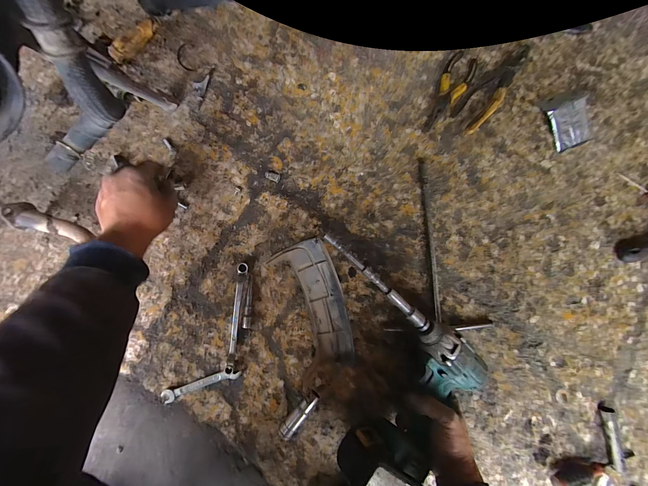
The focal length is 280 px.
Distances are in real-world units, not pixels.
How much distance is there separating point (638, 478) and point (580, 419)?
152 millimetres

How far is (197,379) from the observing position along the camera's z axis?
42.2 cm

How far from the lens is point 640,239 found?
498 millimetres

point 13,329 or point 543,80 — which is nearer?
point 13,329

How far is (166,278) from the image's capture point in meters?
0.43

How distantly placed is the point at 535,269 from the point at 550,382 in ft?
0.64

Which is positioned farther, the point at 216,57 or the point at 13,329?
the point at 216,57

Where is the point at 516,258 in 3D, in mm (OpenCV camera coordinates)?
(341, 28, 487)

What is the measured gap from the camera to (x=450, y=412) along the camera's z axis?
14.64 inches

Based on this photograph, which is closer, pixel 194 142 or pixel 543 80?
pixel 194 142

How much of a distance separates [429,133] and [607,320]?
46.5 centimetres

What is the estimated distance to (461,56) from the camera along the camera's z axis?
19.74 inches

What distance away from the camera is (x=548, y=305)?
1.592 ft

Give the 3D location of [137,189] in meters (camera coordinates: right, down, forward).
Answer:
(-0.219, -0.063, 0.325)

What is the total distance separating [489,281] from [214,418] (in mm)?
499

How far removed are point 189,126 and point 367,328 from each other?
1.455 ft

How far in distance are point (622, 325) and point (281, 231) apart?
636 millimetres

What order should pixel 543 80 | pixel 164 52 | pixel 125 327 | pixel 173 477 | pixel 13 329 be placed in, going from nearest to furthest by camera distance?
1. pixel 13 329
2. pixel 125 327
3. pixel 173 477
4. pixel 164 52
5. pixel 543 80

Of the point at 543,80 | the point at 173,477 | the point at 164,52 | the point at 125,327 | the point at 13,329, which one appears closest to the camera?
the point at 13,329

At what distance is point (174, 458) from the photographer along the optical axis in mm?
413

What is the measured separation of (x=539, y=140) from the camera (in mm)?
510

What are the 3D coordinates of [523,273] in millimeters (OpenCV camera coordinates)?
(352, 54, 486)

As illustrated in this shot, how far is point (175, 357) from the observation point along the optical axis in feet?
1.39
